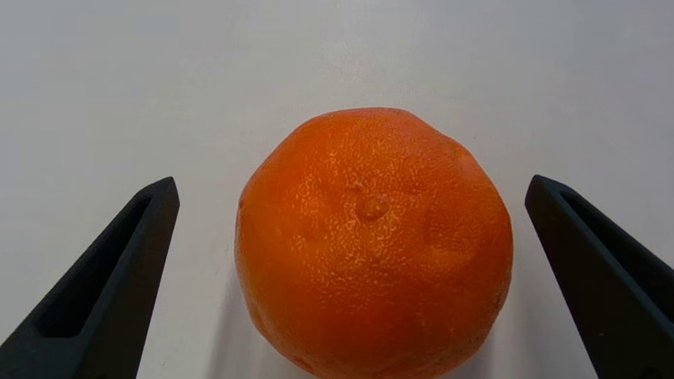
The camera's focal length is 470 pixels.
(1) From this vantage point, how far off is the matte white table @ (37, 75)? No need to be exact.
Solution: Approximately 22 centimetres
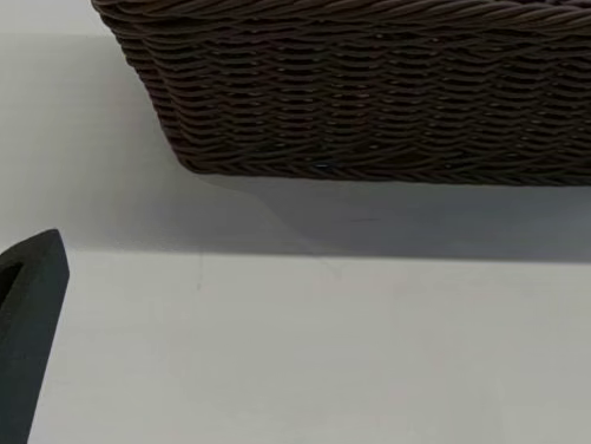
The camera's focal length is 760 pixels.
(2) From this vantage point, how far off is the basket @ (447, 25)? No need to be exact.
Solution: Approximately 27 centimetres
